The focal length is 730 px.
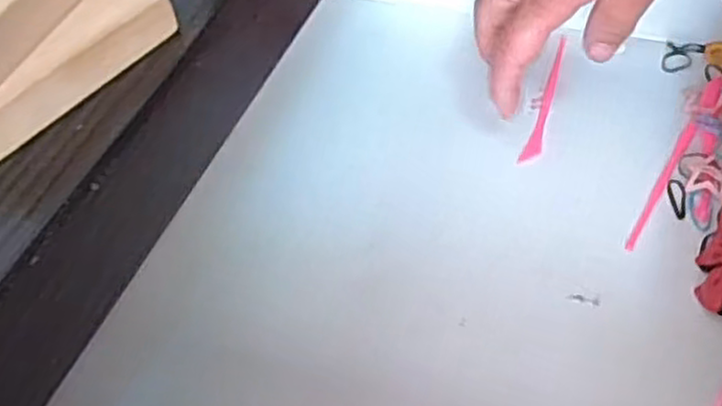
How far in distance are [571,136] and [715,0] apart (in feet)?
0.395

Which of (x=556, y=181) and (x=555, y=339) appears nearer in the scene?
(x=555, y=339)

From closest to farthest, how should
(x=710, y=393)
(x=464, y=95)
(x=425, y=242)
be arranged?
1. (x=710, y=393)
2. (x=425, y=242)
3. (x=464, y=95)

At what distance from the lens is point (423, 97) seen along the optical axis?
43.6 centimetres

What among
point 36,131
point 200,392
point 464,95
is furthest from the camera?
point 464,95

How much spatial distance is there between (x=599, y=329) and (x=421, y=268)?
0.294 feet

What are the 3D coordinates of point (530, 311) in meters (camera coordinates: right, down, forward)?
(0.080, 0.051, 0.339)

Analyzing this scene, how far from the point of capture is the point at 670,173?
14.63 inches

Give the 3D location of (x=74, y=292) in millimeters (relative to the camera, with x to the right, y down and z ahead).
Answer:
(-73, 23, 203)

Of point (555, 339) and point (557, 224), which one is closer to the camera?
point (555, 339)

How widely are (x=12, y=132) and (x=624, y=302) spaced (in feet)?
0.842

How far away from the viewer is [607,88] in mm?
417

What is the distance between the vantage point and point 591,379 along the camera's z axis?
12.48 inches

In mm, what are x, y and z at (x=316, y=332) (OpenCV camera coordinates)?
(-19, 60, 348)

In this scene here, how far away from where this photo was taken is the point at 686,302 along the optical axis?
12.79 inches

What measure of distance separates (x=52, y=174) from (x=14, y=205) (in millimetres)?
12

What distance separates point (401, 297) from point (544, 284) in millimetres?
69

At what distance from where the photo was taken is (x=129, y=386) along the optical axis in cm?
33.2

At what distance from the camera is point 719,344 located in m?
0.311

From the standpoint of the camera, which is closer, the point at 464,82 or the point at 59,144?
the point at 59,144

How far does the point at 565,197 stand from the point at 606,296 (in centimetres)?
6.2

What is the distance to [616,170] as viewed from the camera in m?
0.380

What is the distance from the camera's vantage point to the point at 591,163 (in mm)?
385
